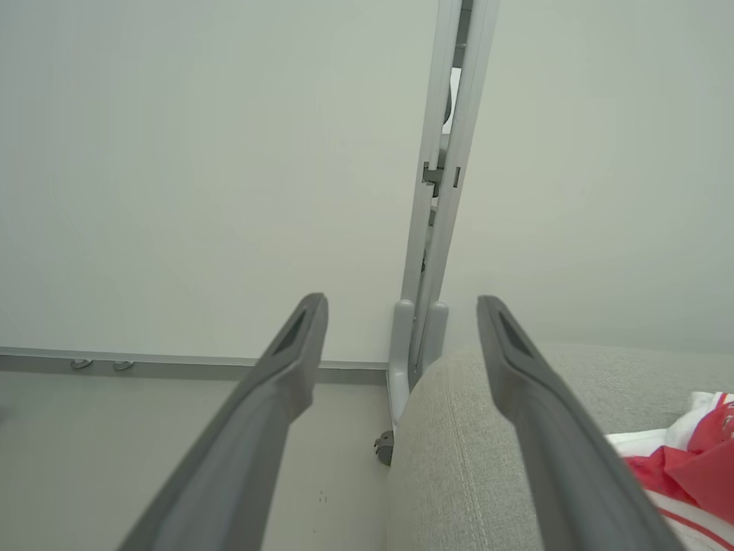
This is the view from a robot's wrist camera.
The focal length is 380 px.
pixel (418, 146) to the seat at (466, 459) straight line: 445 millimetres
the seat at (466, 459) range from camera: 301 millimetres
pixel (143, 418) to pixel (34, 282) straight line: 299 millimetres
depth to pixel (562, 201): 611 millimetres
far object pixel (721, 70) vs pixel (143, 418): pixel (143, 418)
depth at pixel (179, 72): 523 millimetres
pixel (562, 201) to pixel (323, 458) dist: 594 millimetres
